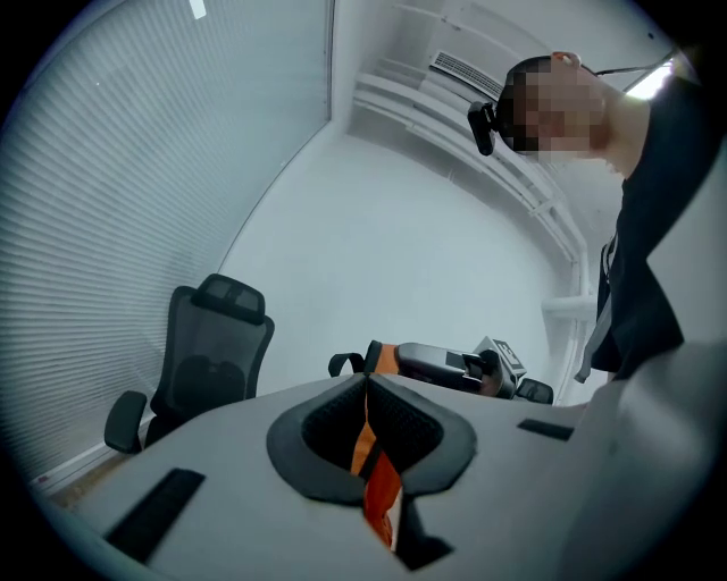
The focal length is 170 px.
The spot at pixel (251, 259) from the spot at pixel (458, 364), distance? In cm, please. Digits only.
115.7

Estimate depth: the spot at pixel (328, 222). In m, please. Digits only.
1.116

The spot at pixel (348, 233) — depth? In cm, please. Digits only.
112.9

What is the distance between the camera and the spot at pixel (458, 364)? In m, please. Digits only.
0.167

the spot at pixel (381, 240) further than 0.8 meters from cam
Yes.

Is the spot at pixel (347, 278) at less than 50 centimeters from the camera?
No.

